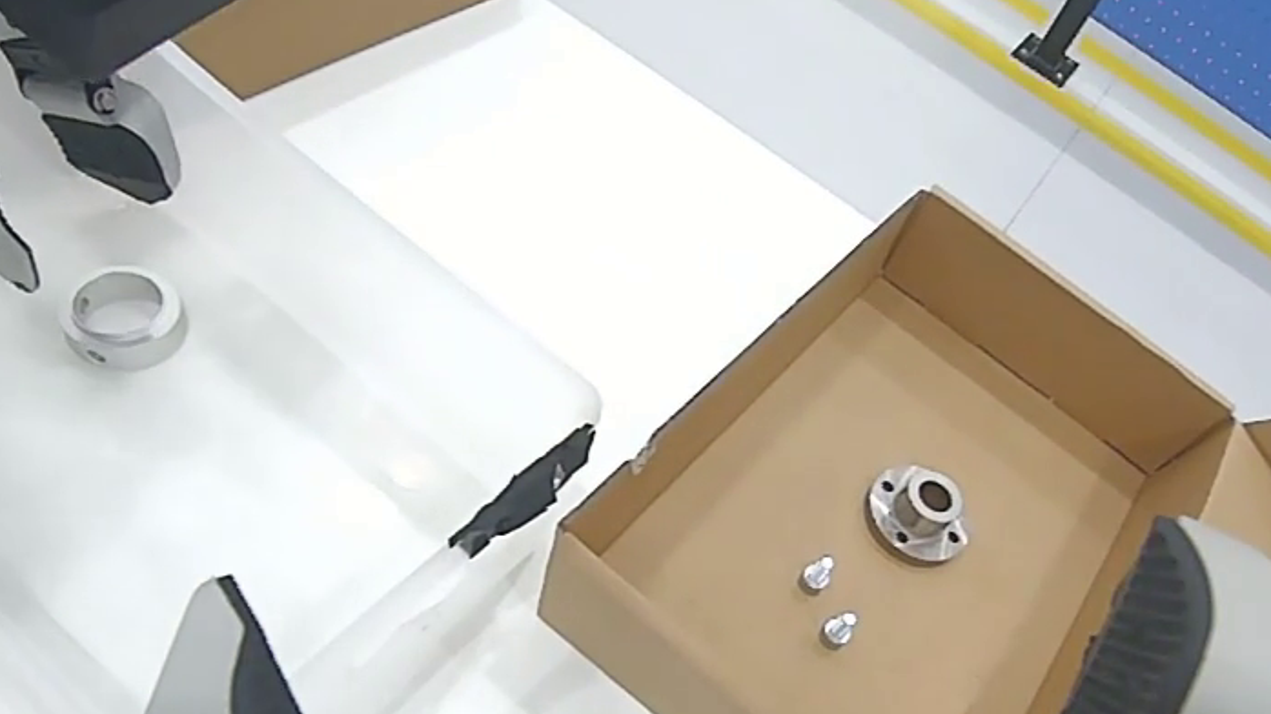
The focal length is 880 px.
(1) Which way should the flanged metal hub slide to reach the nearer side edge of the photo, right or left?
Solution: right
(2) Does a push to the left in the image carry the flanged metal hub toward or away from the black clip?
Solution: toward
(3) Assuming they are the same real size, which would fill more of this camera's frame, the black clip or the flanged metal hub?
Solution: the black clip
